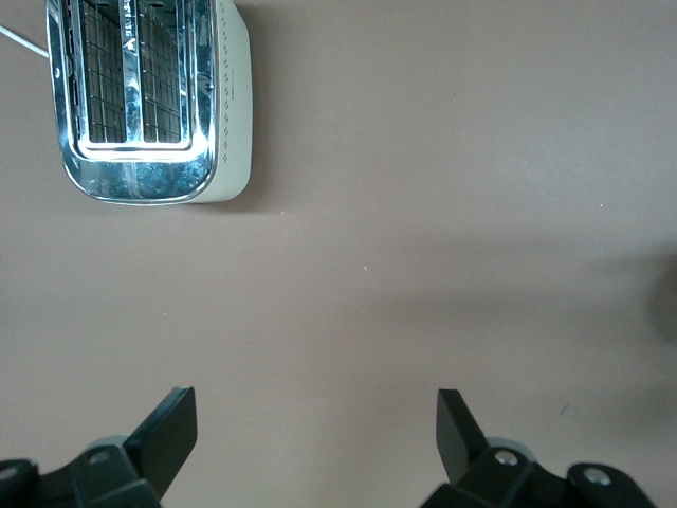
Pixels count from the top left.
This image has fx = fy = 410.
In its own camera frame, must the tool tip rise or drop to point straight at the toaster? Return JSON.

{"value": "up"}

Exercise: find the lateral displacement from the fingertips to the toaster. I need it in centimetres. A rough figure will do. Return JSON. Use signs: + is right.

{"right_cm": -18}

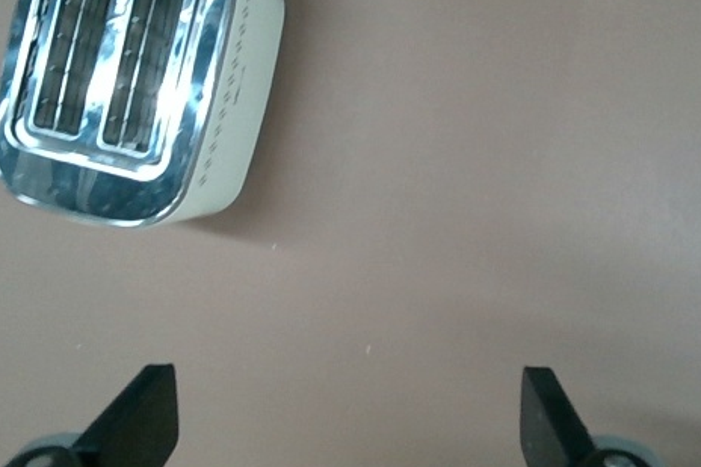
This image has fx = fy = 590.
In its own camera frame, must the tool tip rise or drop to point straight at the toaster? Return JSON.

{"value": "up"}

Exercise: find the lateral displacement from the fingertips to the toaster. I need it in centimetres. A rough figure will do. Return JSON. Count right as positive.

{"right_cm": -18}

